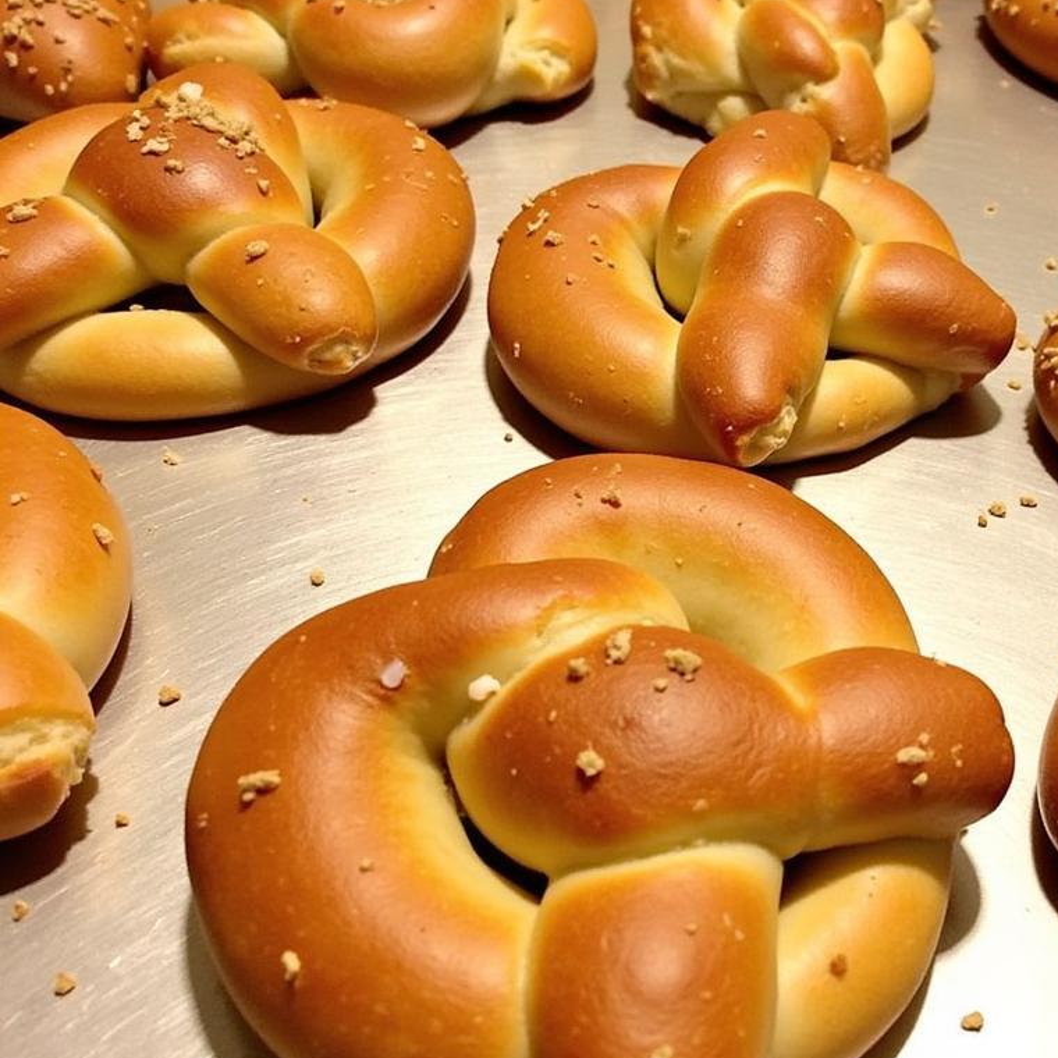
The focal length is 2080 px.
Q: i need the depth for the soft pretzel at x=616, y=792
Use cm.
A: 31.7 cm
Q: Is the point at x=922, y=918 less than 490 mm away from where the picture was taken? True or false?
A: true
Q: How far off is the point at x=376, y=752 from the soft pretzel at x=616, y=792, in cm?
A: 4.2 cm
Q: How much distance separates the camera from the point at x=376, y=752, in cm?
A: 33.1 cm
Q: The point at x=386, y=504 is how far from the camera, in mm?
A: 421 mm
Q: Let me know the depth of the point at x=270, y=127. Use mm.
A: 439 mm
